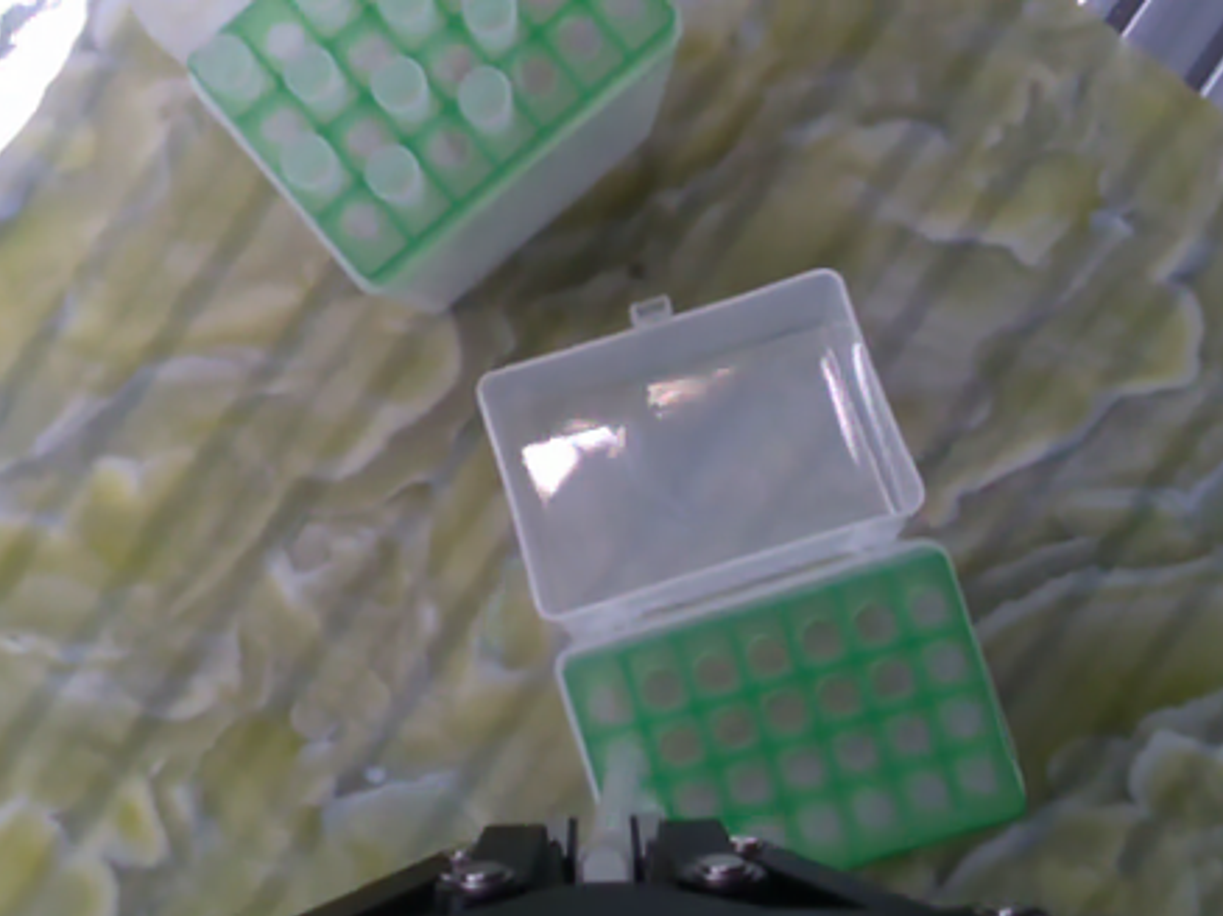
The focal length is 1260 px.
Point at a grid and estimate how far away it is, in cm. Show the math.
Pixel: (805, 710)
Edges: (646, 784), (986, 676)
Size in pixels = √((986 - 646)² + (784 - 676)²) = 357 px
True size ≈ 10.7 cm
Depth = focal length · true size / size in pixels = 1260 · 10.7 / 357 = 37.8 cm
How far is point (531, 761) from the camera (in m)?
0.511
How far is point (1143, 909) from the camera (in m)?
0.516
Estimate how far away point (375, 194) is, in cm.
36.5
